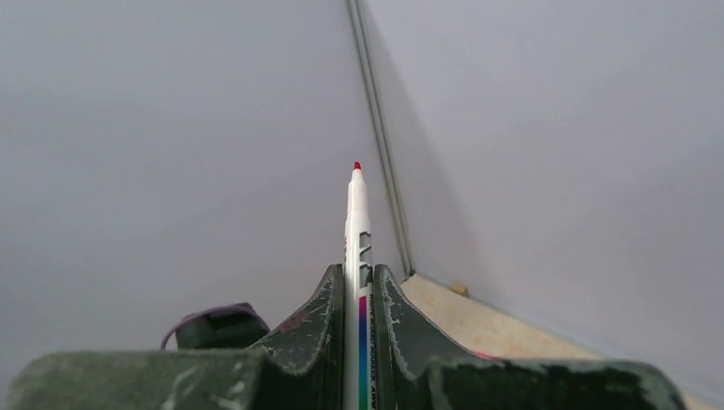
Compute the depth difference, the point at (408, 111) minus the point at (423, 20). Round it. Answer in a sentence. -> I'd say 17 cm.
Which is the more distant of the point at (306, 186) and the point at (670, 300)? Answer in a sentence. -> I'd go with the point at (306, 186).
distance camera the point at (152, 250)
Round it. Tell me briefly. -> 85 cm or so.
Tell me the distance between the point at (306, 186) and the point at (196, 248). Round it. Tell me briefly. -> 31 cm or so.
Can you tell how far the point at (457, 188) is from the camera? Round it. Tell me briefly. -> Close to 102 cm.
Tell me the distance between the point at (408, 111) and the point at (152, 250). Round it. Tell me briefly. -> 68 cm or so.
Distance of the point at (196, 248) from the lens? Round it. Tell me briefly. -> Roughly 90 cm.
